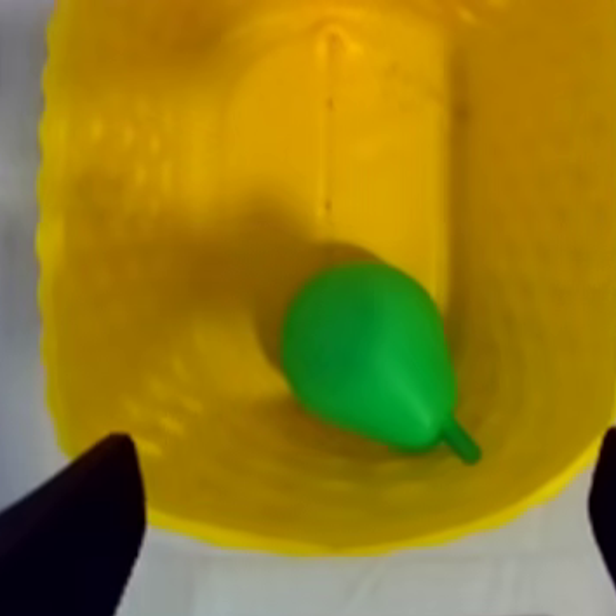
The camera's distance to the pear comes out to 25 cm.
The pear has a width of 6 cm.
